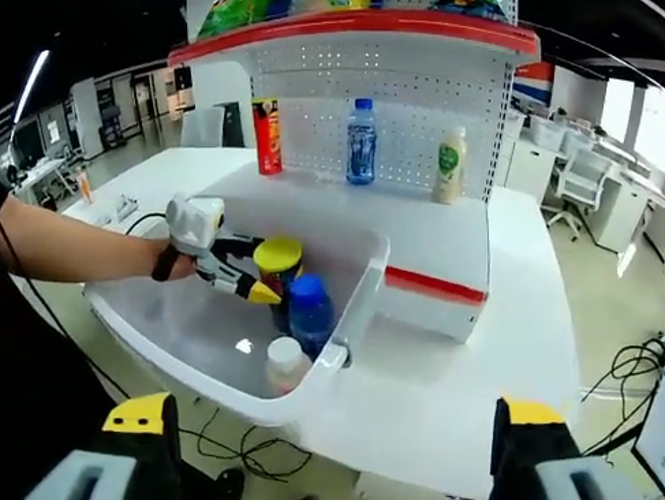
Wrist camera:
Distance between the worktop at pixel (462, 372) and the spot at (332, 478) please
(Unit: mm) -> 805mm
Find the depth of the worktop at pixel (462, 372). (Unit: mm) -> 450mm
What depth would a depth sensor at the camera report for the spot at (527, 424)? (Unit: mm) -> 65mm
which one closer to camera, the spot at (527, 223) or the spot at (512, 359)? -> the spot at (512, 359)
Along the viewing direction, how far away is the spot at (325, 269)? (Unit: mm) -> 474mm
